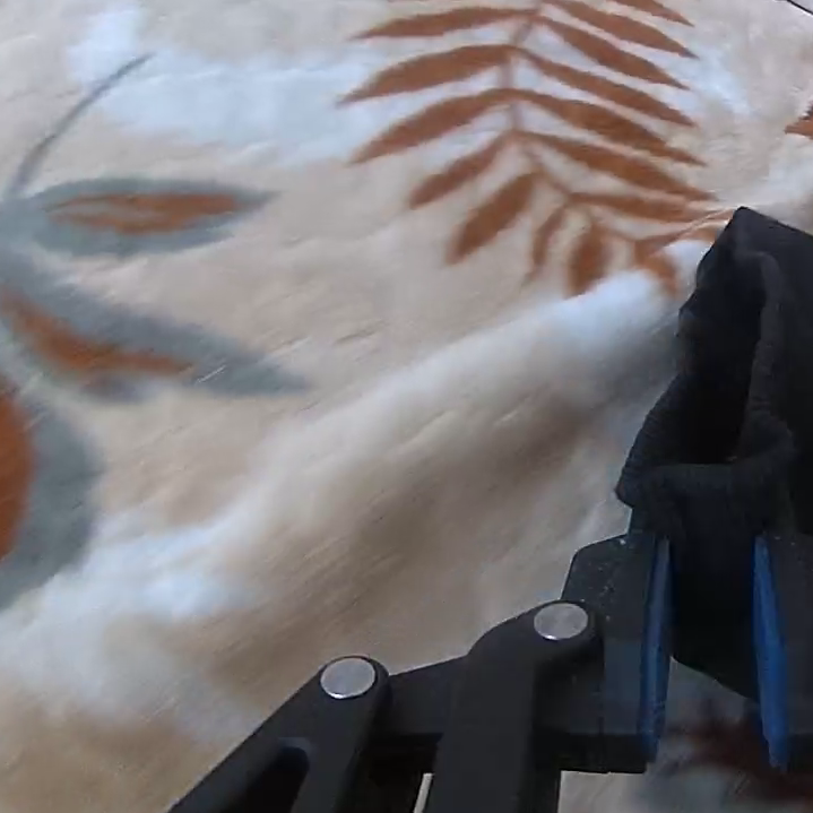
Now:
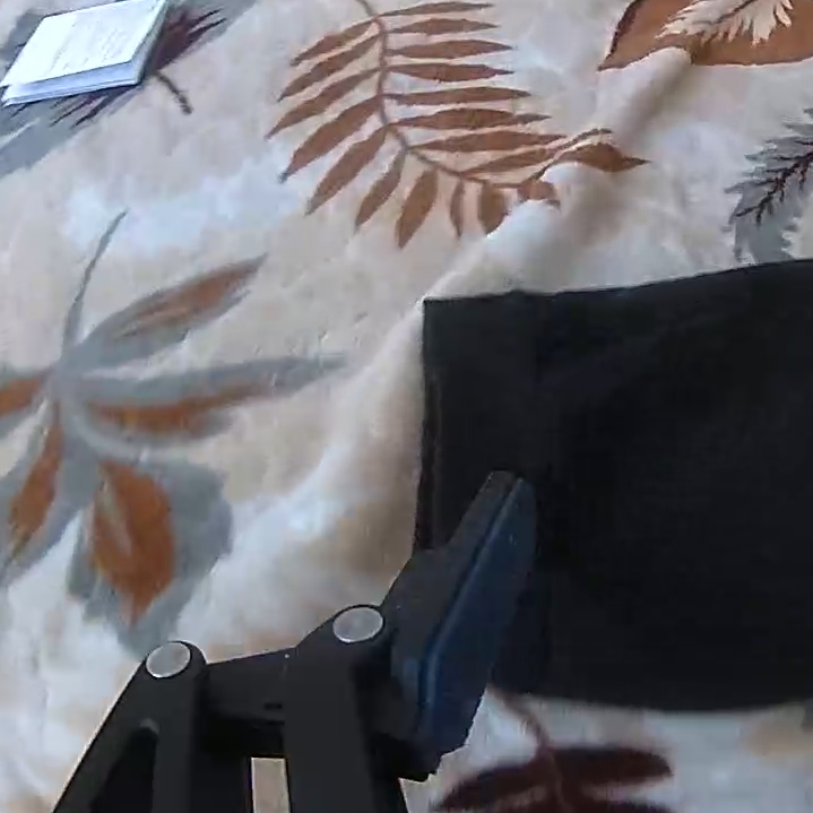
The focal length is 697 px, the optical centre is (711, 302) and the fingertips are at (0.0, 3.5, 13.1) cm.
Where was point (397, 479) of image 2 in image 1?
[310, 596]
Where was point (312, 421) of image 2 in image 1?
[238, 451]
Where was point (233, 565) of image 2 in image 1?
[73, 592]
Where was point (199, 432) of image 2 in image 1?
[102, 391]
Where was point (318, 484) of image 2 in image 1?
[212, 543]
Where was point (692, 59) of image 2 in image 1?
out of view
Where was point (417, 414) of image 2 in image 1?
[365, 523]
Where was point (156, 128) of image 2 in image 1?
out of view
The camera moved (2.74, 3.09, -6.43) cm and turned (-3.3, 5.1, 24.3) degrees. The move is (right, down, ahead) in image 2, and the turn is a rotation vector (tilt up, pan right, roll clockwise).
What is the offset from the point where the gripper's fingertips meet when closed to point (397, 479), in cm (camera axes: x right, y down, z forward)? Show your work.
Same point in image 1: (310, 596)
Lens distortion: too large to triangulate
Estimated depth ≈ 17.1 cm
Right of the camera ≈ -8.5 cm
Down from the camera ≈ 4.8 cm
Offset = (right, down, depth) − fingertips = (-8.5, 4.8, 17.1) − (0.0, 3.5, 13.1) = (-8.5, 1.3, 4.0) cm
Between the fingers? no
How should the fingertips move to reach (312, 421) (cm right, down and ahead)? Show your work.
Same point in image 1: (238, 451)
Lens distortion: too large to triangulate
Estimated depth ≈ 17.8 cm
Right of the camera ≈ -11.7 cm
Down from the camera ≈ 3.5 cm
Offset = (right, down, depth) − fingertips = (-11.7, 3.5, 17.8) − (0.0, 3.5, 13.1) = (-11.7, 0.0, 4.7) cm
Between the fingers? no
